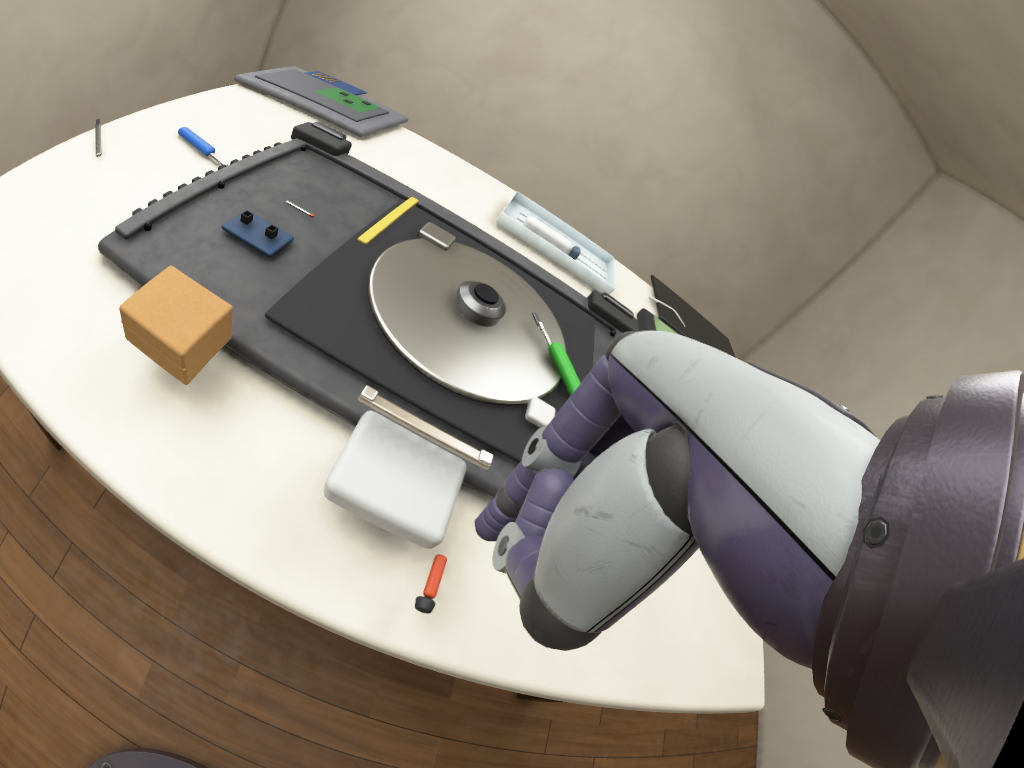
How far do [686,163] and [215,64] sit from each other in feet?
10.23

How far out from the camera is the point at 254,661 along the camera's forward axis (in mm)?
700

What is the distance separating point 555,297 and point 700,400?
73.6cm

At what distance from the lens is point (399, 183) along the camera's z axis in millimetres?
747

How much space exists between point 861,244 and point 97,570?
4.11 metres

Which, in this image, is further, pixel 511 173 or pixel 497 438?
pixel 511 173

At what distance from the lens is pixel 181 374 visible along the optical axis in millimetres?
298

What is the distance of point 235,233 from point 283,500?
1.223 feet

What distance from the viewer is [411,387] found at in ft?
1.57

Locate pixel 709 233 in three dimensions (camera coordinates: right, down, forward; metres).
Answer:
(1.310, -0.998, 2.392)

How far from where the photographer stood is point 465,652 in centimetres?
36.0

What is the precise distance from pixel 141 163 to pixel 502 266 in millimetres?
742

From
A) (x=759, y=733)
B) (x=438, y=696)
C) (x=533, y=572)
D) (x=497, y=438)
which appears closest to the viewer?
(x=533, y=572)

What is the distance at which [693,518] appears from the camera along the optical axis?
6.7 centimetres

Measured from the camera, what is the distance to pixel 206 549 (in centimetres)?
28.5

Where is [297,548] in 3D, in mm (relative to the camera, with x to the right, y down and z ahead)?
(-206, 158, 338)

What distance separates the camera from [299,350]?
43.3cm

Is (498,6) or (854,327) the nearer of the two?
(498,6)

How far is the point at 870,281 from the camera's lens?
77.63 inches

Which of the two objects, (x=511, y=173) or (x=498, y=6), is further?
(x=511, y=173)

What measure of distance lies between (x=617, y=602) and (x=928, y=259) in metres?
3.06

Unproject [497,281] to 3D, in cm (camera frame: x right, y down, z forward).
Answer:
(-2.5, -17.6, 69.2)

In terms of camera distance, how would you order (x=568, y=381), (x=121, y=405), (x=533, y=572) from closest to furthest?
(x=533, y=572) < (x=121, y=405) < (x=568, y=381)
